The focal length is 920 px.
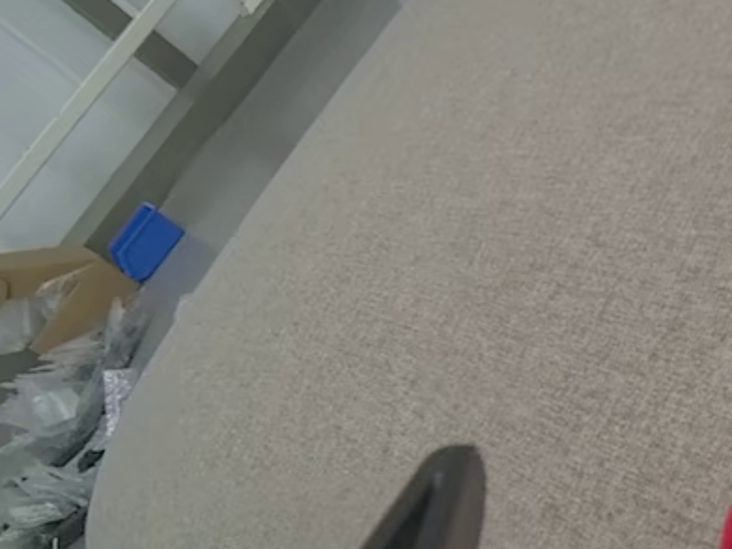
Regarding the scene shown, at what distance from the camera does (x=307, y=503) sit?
1.032 ft

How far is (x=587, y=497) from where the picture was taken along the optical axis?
21.0cm

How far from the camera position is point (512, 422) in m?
0.249

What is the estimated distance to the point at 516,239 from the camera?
30.0cm

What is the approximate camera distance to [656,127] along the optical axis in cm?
27.4

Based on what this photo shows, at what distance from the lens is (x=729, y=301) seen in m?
0.207

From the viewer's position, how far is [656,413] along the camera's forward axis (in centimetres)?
20.6

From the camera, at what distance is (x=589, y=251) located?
265 mm

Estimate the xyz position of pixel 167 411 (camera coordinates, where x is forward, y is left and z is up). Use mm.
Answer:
(483, 89, -66)

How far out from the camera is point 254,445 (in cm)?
37.3
